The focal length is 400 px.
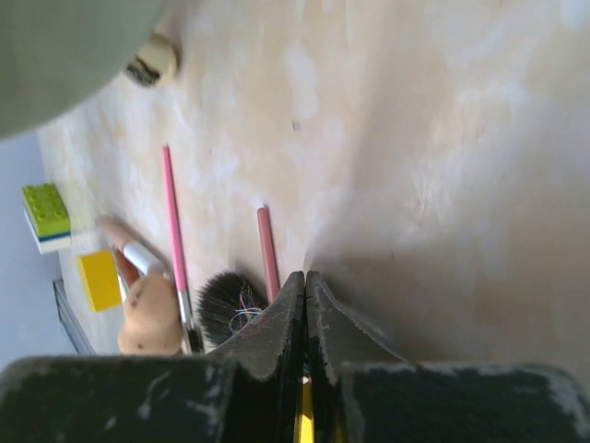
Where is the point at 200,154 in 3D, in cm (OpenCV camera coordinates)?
(-4.6, -3.3, 19.9)

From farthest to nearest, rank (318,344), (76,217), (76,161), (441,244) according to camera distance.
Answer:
(76,217) > (76,161) > (441,244) > (318,344)

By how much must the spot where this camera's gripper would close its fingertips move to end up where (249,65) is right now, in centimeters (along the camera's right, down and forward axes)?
(-2.2, -8.2, 0.6)

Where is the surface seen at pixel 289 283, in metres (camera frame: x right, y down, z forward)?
(-0.001, 0.020, 0.127)

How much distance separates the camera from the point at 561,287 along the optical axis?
8.6 centimetres

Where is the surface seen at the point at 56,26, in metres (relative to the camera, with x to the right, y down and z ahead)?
(-0.076, -0.062, 0.131)

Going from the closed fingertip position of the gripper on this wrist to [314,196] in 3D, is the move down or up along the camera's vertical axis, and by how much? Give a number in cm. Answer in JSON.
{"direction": "up", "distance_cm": 3.0}

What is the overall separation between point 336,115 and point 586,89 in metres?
0.069

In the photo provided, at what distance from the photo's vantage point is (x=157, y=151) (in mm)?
238

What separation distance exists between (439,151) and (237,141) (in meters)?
0.095

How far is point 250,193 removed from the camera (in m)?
0.174

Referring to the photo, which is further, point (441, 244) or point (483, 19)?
point (441, 244)

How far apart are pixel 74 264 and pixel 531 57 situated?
1.777 feet

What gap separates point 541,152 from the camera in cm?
8.3

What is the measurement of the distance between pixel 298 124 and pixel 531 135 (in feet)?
0.255

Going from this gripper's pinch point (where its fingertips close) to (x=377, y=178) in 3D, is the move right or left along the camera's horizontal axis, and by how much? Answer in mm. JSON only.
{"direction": "right", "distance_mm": 20}

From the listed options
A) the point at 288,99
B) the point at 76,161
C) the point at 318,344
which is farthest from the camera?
the point at 76,161

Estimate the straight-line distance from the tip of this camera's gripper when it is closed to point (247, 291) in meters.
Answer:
0.045

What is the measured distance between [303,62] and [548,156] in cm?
8.2

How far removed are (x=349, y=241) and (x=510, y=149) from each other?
6.0 centimetres

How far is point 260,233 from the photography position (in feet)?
0.557

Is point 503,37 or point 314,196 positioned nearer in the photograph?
point 503,37

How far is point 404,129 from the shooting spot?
109 mm

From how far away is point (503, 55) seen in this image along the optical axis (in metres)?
0.085

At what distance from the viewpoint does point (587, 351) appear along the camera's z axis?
0.277 feet

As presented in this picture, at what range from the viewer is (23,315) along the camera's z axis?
2.125ft

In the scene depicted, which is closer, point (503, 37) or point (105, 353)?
point (503, 37)
